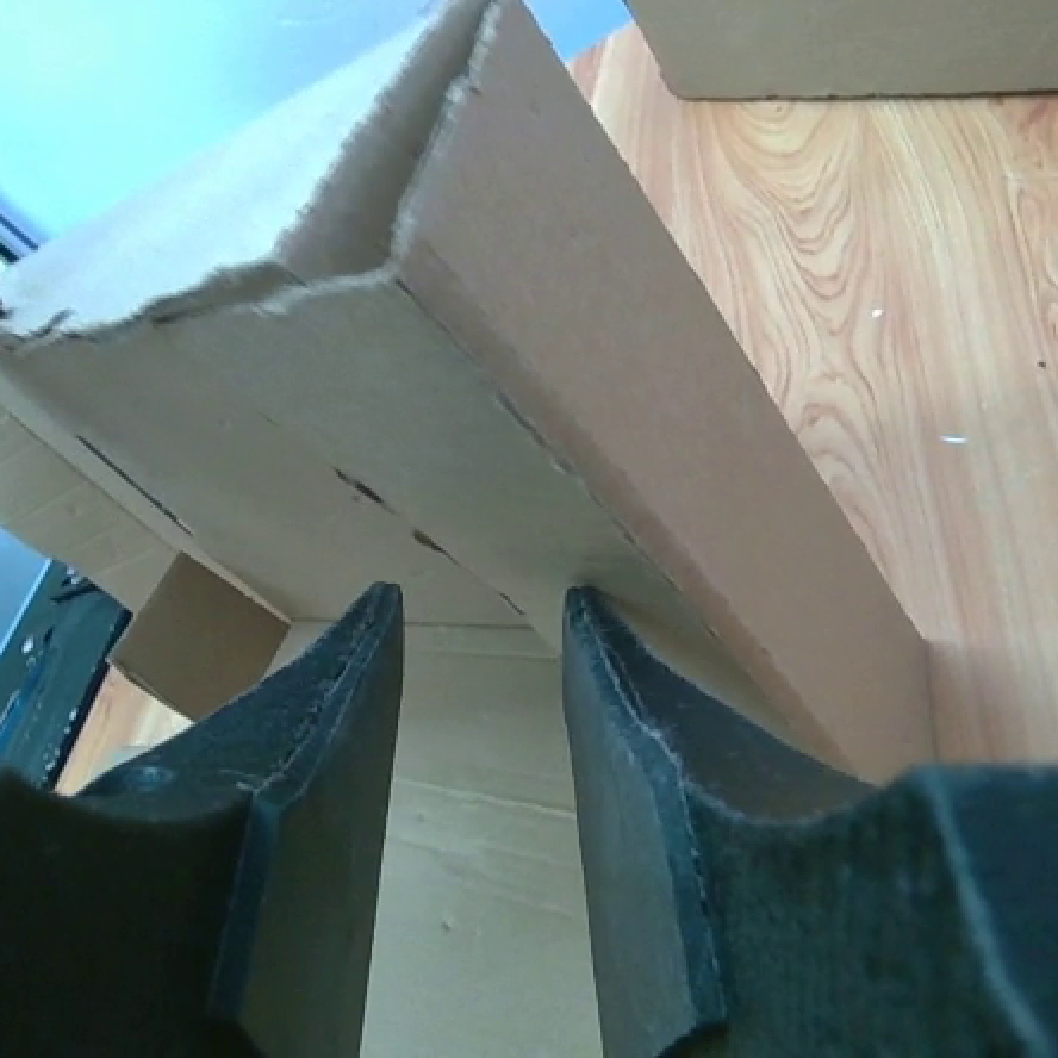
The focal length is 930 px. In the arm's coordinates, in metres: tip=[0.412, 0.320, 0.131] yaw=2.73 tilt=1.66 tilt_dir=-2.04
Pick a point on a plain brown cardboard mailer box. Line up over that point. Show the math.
Plain brown cardboard mailer box: pixel (403, 341)
Going straight down, the gripper lands at: (734, 870)
Gap right in the picture ≈ 0.027 m, after correcting for the viewing angle (in raw pixels, the point is left of the landing spot)
Gap up in the picture ≈ -0.007 m, after correcting for the viewing angle (in raw pixels, the point is above the landing spot)
Picture right, in the arm's axes = (cos(yaw), sin(yaw)) = (cos(2.73), sin(2.73)) = (-0.916, 0.400)
Picture up, in the arm's axes = (-sin(yaw), cos(yaw)) = (-0.400, -0.916)
Move = gap right × picture right + gap up × picture up = 0.027 × (-0.916, 0.400) + (-0.007) × (-0.400, -0.916) = (-0.022, 0.017) m
New position = tip + move = (0.412, 0.320) + (-0.022, 0.017) = (0.390, 0.337) m
Distance to move = √((-0.022)² + 0.017²) = 0.028 m
Lined up before the move (within 0.02 m)? 0.028 ≥ 0.02, so no
